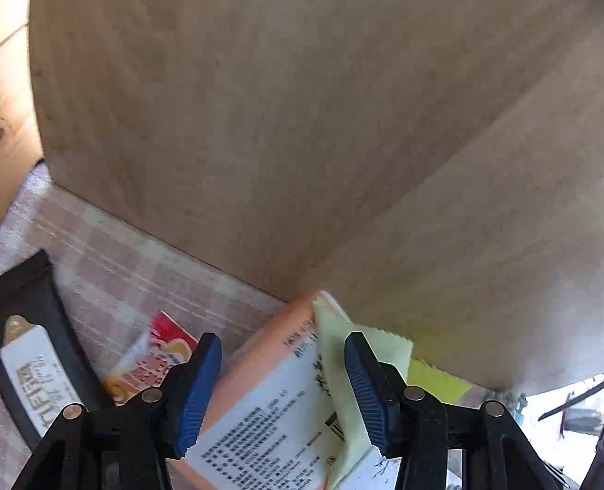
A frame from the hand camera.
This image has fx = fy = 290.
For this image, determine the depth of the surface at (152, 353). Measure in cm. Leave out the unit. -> 13.7
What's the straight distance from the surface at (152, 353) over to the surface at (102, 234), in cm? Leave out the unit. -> 8.2
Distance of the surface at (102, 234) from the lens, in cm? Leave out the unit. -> 14.8
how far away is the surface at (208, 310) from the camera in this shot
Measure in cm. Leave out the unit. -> 16.4
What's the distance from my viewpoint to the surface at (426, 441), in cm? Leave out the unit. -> 5.2
